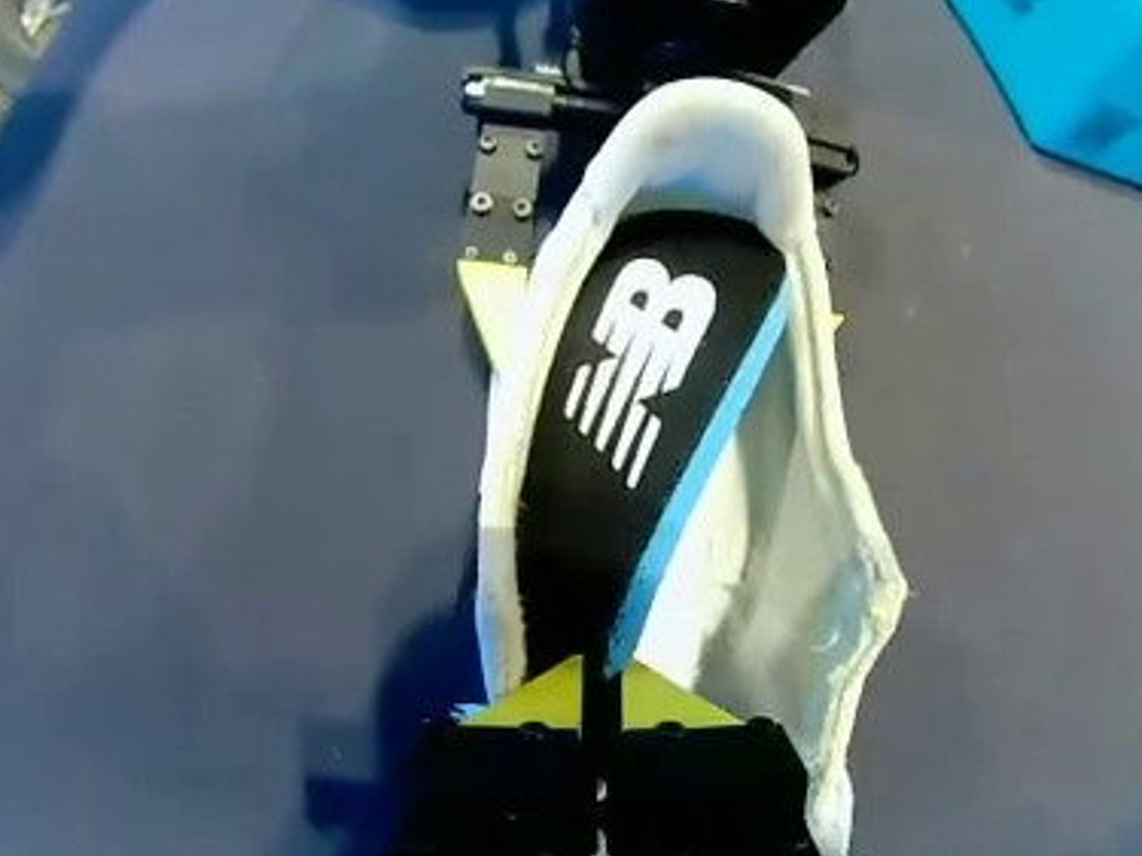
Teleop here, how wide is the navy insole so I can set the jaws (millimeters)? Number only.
37
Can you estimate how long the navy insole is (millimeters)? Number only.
98
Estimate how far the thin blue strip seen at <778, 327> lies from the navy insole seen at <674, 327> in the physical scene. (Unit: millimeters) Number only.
22
